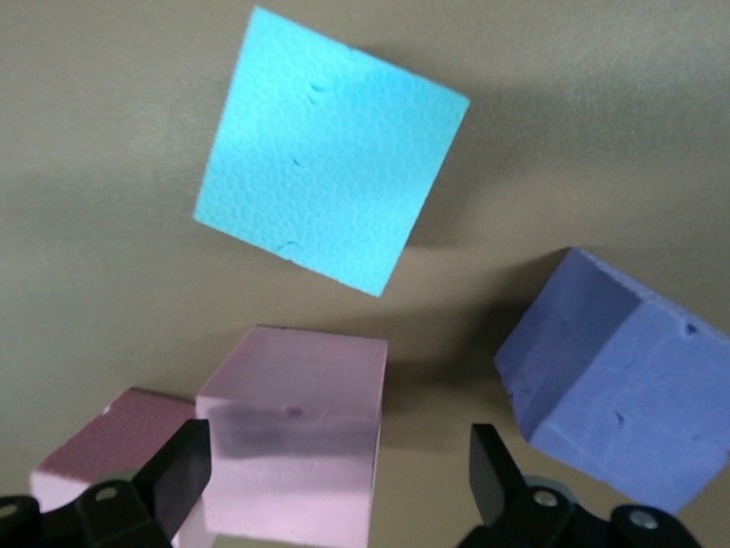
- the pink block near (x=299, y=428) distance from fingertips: 1 inch
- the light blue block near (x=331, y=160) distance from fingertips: 4 inches
